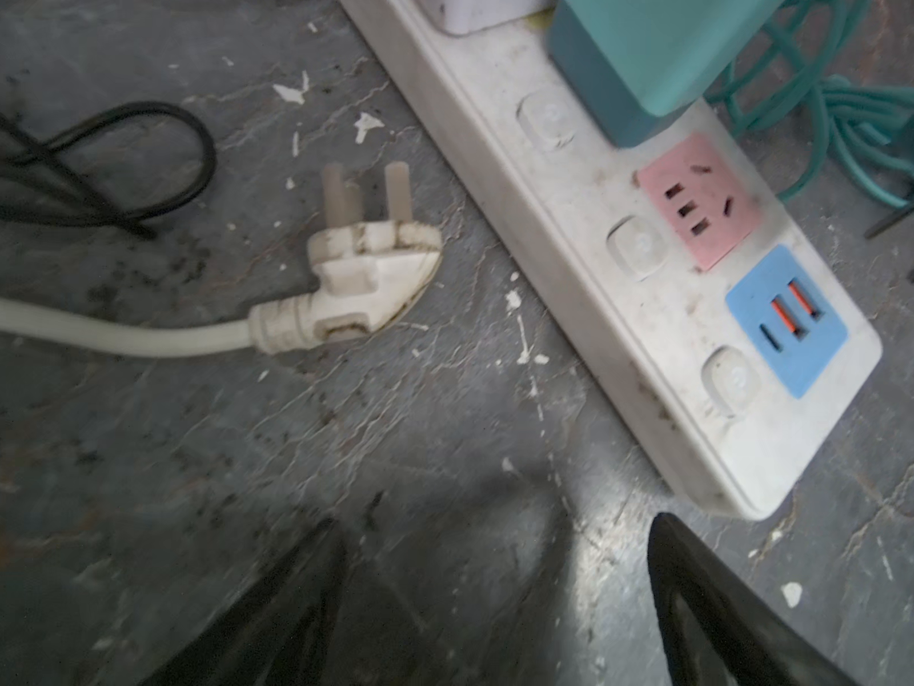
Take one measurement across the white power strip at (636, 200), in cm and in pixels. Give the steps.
Real size ≈ 8.0 cm
Opposite edges: (527, 277), (729, 135)
Apparent size = √((729 − 527)² + (277 − 135)²) = 247 px
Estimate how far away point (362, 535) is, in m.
0.100
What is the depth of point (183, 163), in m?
0.110
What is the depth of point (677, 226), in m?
0.112
